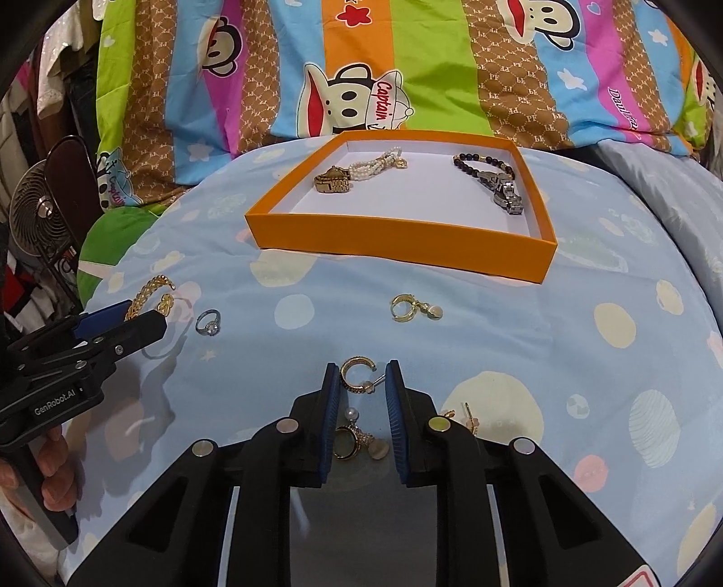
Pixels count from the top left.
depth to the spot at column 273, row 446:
67 mm
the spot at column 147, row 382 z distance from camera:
141 mm
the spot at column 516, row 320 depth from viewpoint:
134 mm
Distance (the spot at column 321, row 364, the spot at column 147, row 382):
125 mm
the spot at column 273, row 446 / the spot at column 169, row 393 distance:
116 mm
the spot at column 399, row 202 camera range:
225 mm
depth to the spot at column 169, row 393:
134 mm
